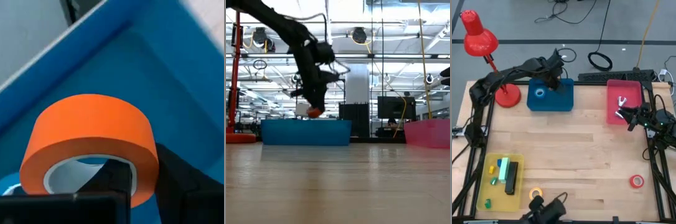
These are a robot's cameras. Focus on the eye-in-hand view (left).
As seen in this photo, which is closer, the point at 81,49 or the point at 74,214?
the point at 74,214

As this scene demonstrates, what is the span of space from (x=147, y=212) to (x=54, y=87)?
0.499 ft

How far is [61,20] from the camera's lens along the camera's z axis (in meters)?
0.198

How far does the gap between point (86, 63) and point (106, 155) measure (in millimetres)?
134

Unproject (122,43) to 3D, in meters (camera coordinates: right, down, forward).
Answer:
(0.010, -0.067, 0.198)

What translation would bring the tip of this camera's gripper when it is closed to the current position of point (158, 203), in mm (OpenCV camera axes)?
(6, 21, -20)

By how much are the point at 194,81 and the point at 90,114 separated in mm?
133

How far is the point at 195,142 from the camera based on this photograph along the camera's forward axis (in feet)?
0.667

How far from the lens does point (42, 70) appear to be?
145mm

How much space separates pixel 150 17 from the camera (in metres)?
0.162

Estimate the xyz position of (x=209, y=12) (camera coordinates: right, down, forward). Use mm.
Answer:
(104, -107, 211)

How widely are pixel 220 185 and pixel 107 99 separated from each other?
53 millimetres

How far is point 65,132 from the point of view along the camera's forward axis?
0.074m

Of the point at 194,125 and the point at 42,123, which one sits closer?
the point at 42,123

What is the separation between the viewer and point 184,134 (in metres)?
0.203

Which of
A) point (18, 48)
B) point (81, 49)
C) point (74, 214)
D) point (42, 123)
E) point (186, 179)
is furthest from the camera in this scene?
point (18, 48)

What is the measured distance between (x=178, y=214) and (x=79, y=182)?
0.051 m

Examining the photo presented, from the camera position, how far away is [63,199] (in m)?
0.036

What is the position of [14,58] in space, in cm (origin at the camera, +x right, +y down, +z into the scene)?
(-9.3, -5.1, 19.5)

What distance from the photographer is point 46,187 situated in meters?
0.086

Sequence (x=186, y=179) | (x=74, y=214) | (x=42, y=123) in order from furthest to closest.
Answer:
(x=42, y=123), (x=186, y=179), (x=74, y=214)

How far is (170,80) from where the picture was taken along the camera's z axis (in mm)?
201

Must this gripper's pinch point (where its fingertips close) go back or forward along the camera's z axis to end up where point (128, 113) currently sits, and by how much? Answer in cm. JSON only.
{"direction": "back", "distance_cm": 2.4}

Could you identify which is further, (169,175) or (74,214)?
(169,175)

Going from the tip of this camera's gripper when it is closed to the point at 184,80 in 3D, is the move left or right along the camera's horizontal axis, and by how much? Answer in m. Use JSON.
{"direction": "right", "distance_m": 0.054}

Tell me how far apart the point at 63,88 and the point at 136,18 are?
0.297 feet

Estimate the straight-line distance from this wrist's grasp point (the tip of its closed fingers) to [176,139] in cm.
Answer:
10.7
